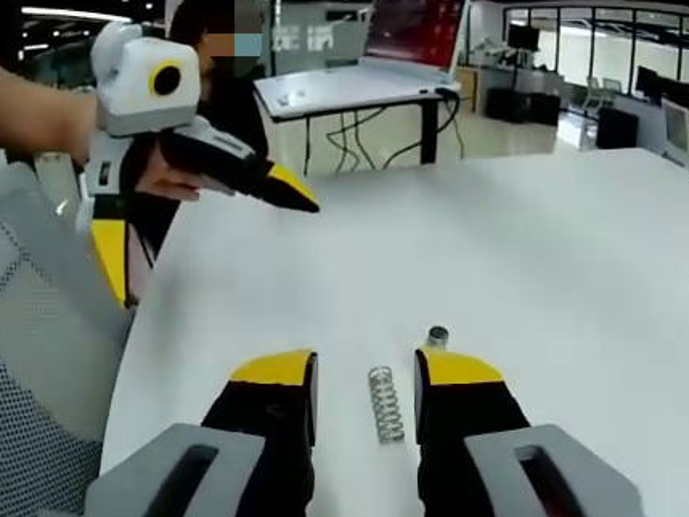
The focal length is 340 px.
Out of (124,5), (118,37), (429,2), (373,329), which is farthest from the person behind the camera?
(124,5)

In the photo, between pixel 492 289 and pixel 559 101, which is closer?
pixel 492 289

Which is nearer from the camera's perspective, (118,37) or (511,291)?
(118,37)

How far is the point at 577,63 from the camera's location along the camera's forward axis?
4.045m

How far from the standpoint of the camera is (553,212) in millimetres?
413

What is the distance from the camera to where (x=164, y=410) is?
0.648 feet

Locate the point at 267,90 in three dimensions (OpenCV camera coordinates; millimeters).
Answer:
(-125, -262, 483)

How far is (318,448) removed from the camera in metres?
0.183

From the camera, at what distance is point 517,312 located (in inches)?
10.52

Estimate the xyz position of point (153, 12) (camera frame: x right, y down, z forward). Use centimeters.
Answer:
(-327.9, -390.4, 388.4)

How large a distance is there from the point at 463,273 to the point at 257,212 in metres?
0.275

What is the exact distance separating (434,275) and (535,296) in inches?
3.97

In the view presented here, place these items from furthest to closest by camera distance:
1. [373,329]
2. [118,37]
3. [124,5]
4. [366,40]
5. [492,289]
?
[124,5] → [366,40] → [492,289] → [373,329] → [118,37]

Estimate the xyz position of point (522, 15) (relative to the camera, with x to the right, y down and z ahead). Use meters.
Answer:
(3.213, -4.192, 4.294)

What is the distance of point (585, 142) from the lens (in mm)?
3669

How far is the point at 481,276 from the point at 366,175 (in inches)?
11.57

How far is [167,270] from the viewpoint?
0.335m

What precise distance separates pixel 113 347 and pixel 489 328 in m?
0.312

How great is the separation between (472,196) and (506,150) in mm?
3433

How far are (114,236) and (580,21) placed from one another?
661.0 centimetres

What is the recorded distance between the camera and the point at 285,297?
0.301m

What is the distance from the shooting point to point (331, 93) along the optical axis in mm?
406

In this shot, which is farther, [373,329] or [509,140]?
[509,140]
